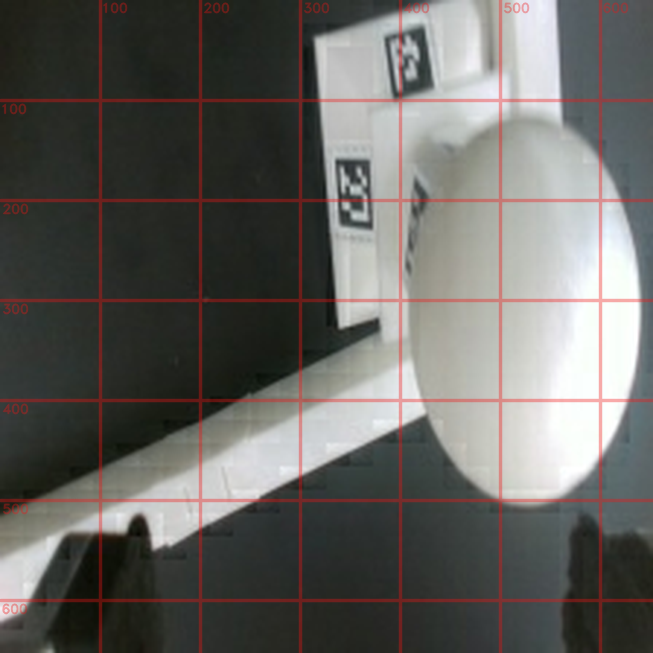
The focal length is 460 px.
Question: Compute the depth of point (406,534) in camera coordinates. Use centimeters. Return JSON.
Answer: {"result_cm": 29.8}

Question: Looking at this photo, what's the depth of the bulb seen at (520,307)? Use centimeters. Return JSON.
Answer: {"result_cm": 11.6}

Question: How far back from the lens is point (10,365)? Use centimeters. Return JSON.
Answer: {"result_cm": 24.7}

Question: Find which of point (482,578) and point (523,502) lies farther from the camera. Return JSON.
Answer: {"result": "point (482,578)"}

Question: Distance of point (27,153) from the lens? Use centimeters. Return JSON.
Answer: {"result_cm": 22.7}

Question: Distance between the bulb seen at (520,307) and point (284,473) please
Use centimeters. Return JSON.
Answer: {"result_cm": 15.5}

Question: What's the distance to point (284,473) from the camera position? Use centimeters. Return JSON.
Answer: {"result_cm": 24.5}

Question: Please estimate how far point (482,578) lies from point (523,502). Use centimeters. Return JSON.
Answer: {"result_cm": 20.2}

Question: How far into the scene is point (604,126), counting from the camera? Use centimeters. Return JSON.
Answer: {"result_cm": 25.7}

